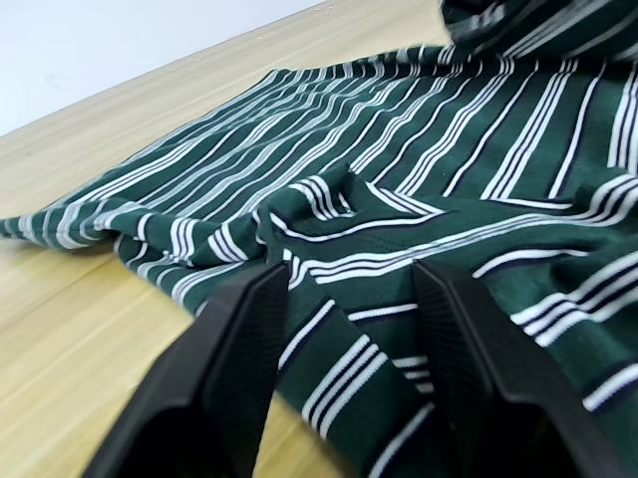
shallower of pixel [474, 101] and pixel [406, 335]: pixel [406, 335]
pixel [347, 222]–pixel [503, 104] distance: 130 mm
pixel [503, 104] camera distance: 177 mm
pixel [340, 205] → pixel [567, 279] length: 87 mm
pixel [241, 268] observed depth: 128 mm
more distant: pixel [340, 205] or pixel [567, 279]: pixel [340, 205]
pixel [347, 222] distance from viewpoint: 130 mm
